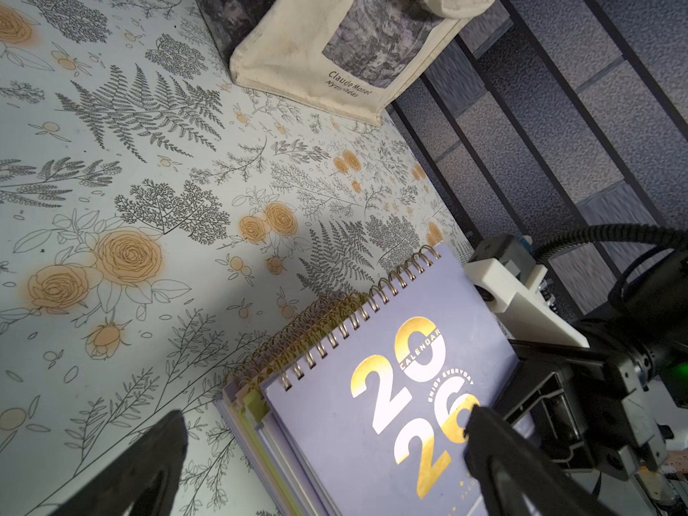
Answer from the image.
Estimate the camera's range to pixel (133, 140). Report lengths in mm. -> 232
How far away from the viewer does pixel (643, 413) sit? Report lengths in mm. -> 186
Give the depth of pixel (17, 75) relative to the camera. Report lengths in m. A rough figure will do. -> 0.19
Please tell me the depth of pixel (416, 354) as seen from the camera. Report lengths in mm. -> 187
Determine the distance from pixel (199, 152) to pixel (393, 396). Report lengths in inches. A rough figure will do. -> 10
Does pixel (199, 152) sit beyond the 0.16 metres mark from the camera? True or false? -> True
